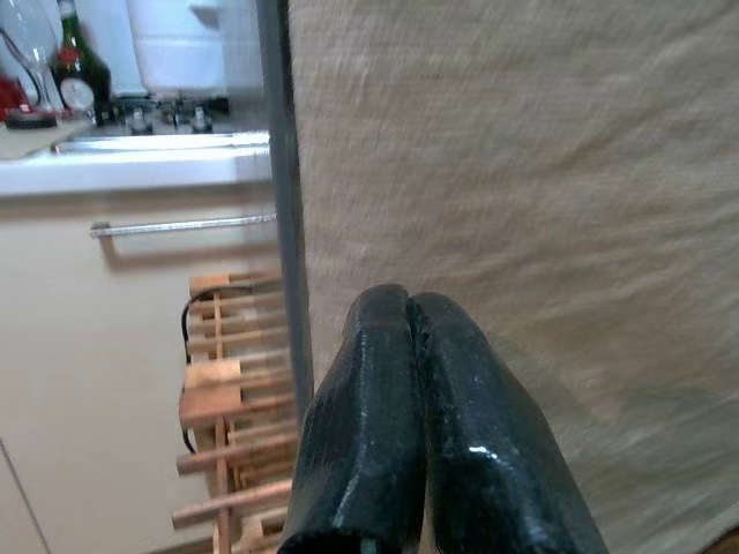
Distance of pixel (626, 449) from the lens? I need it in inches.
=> 5.9 in
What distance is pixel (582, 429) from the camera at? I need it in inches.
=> 5.6 in
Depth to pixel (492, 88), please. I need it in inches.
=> 4.2 in
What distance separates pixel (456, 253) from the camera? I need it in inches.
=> 4.7 in
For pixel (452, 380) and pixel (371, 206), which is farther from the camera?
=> pixel (371, 206)
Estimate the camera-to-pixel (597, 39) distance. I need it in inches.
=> 4.2 in
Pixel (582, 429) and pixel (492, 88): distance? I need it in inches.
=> 4.1 in
